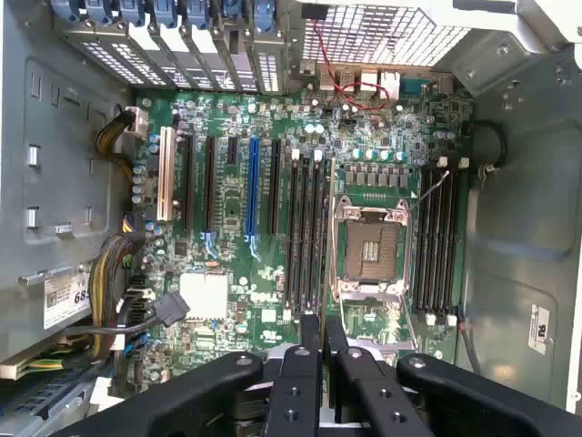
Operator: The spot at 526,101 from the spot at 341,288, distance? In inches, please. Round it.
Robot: 8 inches
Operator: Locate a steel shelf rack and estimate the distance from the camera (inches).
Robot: not in the image
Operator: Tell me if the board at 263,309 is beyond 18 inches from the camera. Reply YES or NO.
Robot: NO
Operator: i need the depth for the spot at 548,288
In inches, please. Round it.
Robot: 9 inches
